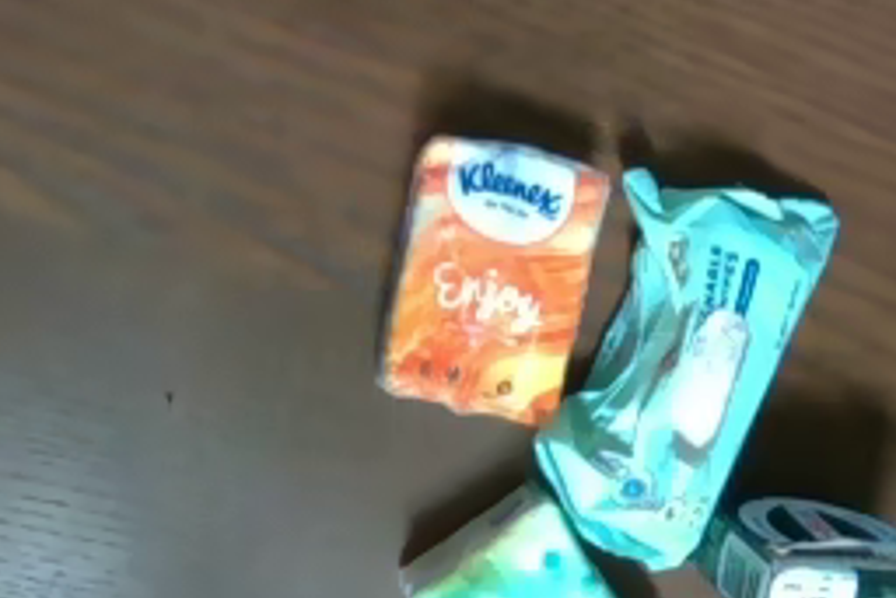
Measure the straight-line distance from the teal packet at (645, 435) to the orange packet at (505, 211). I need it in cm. 7.6
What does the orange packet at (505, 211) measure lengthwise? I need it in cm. 7.5
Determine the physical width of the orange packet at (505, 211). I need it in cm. 5.2
